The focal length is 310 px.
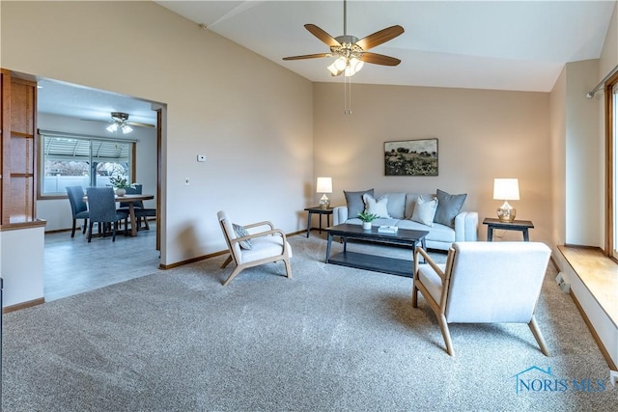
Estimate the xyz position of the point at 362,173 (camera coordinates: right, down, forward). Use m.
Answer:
(1.11, -0.68, 6.44)

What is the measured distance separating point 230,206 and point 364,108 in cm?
336

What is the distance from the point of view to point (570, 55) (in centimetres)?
349

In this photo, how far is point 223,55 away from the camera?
4793 millimetres

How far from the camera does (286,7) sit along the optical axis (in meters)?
3.69

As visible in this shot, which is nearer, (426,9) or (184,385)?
(184,385)

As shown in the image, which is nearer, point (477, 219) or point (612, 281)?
point (612, 281)

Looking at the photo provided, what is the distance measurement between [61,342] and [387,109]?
19.0ft

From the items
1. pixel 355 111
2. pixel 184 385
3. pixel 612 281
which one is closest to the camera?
pixel 184 385

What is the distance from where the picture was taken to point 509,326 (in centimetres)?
258

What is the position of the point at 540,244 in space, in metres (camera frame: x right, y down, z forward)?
(1.54, 0.26, 2.07)

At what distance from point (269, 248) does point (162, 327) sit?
1526 millimetres

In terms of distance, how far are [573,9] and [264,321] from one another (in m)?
4.11

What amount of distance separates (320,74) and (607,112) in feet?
14.8

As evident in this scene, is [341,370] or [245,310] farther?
[245,310]

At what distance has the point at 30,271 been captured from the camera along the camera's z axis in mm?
2971

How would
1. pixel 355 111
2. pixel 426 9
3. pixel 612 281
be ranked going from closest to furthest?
pixel 612 281, pixel 426 9, pixel 355 111

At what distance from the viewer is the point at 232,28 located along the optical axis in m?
4.45

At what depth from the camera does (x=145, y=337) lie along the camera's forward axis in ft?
7.91

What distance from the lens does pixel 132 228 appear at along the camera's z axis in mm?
6406

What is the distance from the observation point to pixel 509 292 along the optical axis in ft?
7.20

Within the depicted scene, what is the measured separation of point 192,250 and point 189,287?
1102mm

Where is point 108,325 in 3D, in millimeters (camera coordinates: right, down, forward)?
(-1666, 996, 2596)
